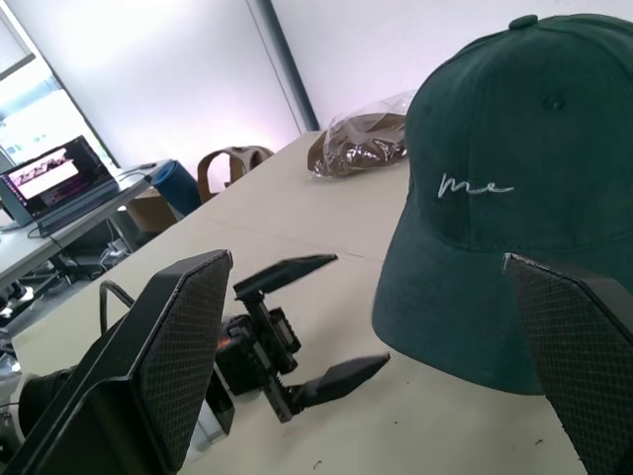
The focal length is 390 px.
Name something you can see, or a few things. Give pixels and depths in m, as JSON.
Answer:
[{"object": "cap", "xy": [504, 199], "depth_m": 0.197}]

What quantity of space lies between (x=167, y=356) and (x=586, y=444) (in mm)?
79

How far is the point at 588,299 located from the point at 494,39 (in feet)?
0.623

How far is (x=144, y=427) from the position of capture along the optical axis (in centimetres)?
6.0

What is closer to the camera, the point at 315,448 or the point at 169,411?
the point at 169,411

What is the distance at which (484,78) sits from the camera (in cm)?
19.7

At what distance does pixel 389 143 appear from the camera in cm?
66.4

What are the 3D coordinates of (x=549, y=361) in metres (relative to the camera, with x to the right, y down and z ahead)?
(0.052, 0.027, 0.084)

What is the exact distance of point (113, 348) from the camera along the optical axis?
2.43 inches

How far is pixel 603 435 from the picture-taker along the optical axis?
6.8cm

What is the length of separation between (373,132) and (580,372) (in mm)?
657

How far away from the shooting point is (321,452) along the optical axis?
0.983 feet

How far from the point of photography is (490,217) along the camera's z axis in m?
0.204

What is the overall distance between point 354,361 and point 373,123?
1.724 feet

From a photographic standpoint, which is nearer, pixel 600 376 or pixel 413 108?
pixel 600 376

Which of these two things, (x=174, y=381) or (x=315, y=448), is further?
(x=315, y=448)

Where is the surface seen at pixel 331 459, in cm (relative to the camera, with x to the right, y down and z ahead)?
(1.6, 16.8, 29.3)

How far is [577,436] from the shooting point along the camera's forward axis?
0.247 feet
